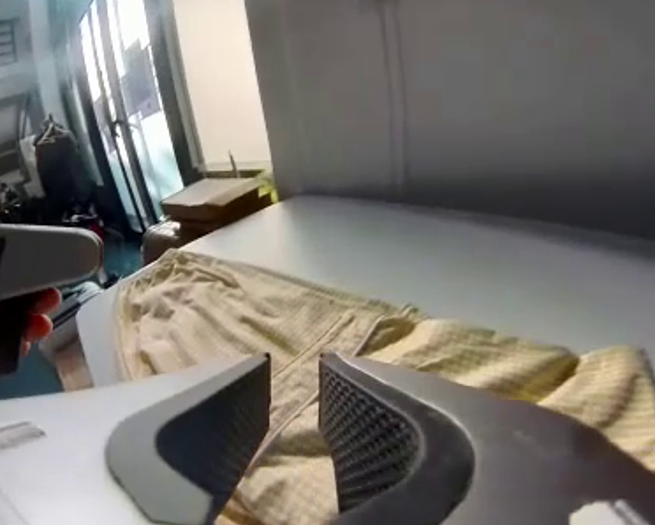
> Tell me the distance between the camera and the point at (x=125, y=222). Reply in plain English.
From where the picture was taken, the point at (x=125, y=222) is about 2170 millimeters away.
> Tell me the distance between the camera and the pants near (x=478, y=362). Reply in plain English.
From where the picture was taken, the pants near (x=478, y=362) are about 190 millimeters away.
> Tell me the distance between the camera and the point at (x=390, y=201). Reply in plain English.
From where the picture was taken, the point at (x=390, y=201) is about 632 millimeters away.
